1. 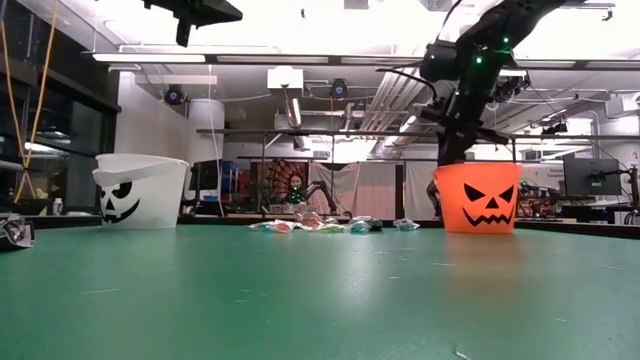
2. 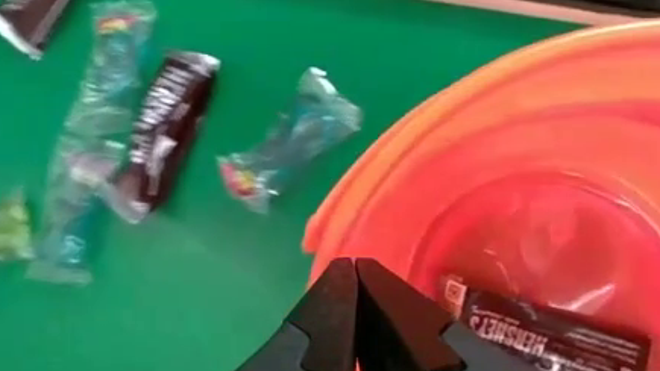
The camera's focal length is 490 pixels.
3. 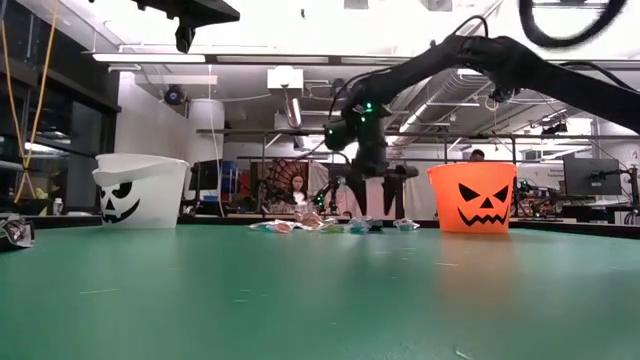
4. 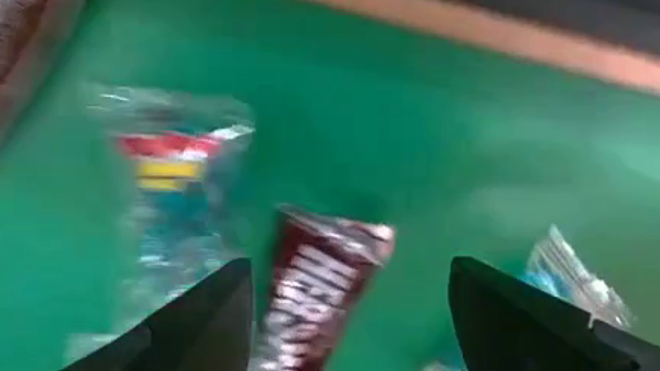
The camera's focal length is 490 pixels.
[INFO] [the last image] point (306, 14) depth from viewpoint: 4.1 inches.
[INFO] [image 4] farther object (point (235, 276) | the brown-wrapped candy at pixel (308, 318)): The brown-wrapped candy at pixel (308, 318).
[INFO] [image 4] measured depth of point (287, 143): 4.5 inches.
